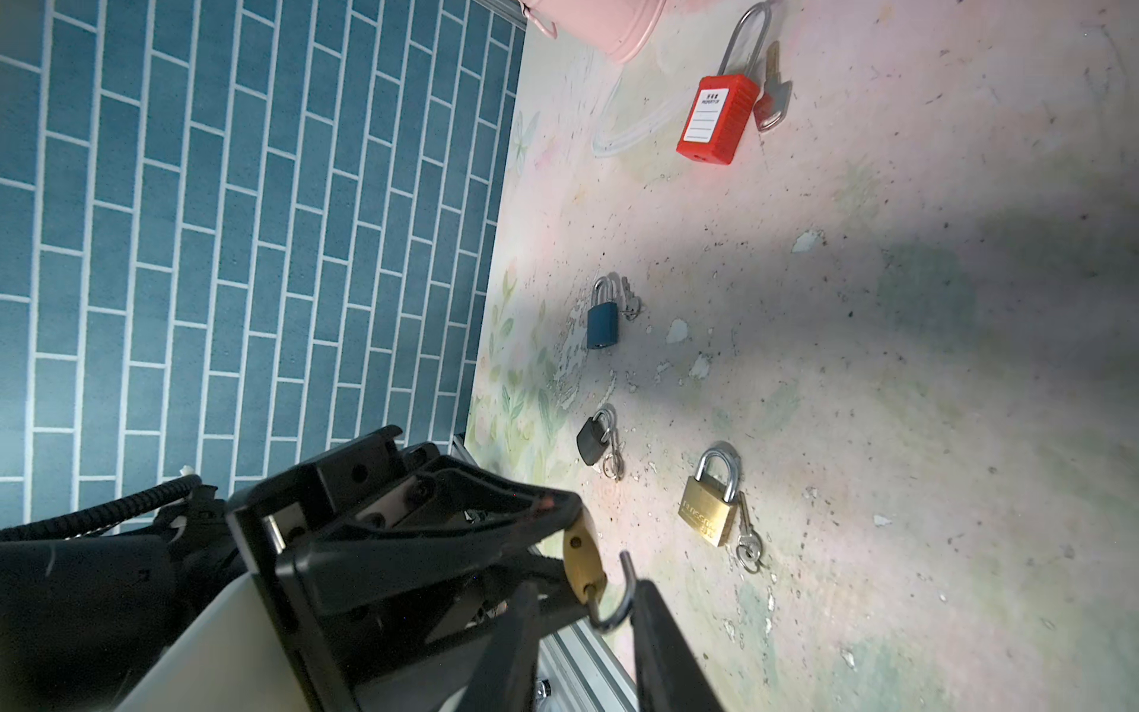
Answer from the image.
Q: Which is nearer to bumping into the top border of the picture: the dark blue padlock located at 603,312 or the silver key located at 749,547?
A: the dark blue padlock
Q: From the middle of the image, which direction, right or left, should a sideways sweep go so that it reaches the border having never met the silver key located at 749,547?
A: left
Q: Facing the lens head-on, would the silver key located at 749,547 be off to your right or left?
A: left
